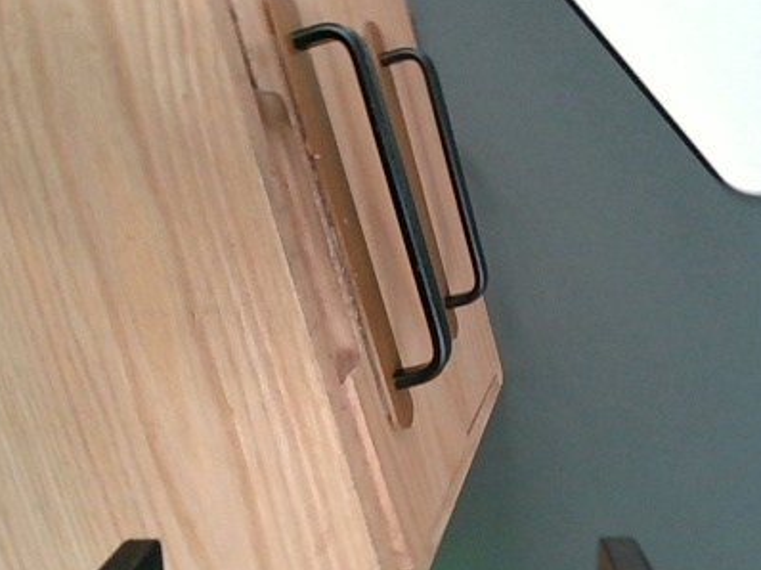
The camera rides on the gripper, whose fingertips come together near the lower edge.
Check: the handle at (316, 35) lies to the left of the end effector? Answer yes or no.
yes
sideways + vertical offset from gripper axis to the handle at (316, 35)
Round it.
4 centimeters to the left, 15 centimeters up
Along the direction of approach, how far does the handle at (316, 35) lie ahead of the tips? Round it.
19 centimeters
